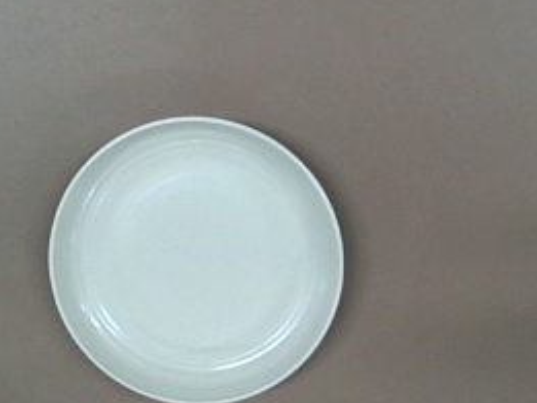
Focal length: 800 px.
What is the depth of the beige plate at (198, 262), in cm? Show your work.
Physical span ≈ 19.9 cm
Edges: (48, 262), (344, 262)
Span in pixels = 344 − 48 = 296 px
Distance from the camera = focal length × physical span ÷ span in pixels = 800 × 19.9 ÷ 296 = 53.8 cm
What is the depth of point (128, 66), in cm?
54.3
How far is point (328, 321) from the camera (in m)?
0.535
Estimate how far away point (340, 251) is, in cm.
52.6
